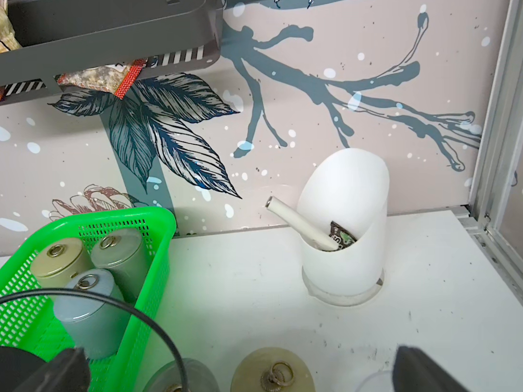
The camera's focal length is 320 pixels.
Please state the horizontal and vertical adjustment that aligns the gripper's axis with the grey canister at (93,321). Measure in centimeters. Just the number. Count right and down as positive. -18.9, 25.2
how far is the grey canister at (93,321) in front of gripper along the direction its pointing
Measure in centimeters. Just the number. 23.3
